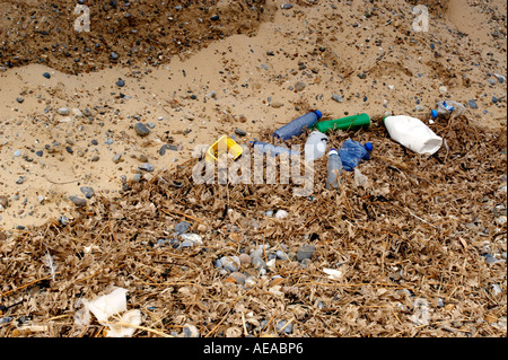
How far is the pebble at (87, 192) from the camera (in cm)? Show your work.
Edges: (80, 191), (94, 191)
Real size ≈ 8.8 cm
Size in the image = 94 - 80 = 14 px
Focal length ≈ 390 px
Distance = focal length × real size / size in the image = 390 × 8.8 / 14 = 245.1 cm
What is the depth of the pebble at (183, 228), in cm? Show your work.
Edges: (174, 230), (190, 224)
Real size ≈ 11.0 cm
Size in the image = √((190 - 174)² + (230 - 224)²) = 17 px
Distance = focal length × real size / size in the image = 390 × 11.0 / 17 = 252.4 cm
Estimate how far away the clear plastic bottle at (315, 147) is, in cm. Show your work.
Edges: (315, 130), (315, 160)
Real size ≈ 23.8 cm
Size in the image = 160 - 130 = 30 px
Distance = focal length × real size / size in the image = 390 × 23.8 / 30 = 309.4 cm
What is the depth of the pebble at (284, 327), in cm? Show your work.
Edges: (275, 327), (292, 327)
Real size ≈ 8.5 cm
Size in the image = 292 - 275 = 17 px
Distance = focal length × real size / size in the image = 390 × 8.5 / 17 = 195.0 cm
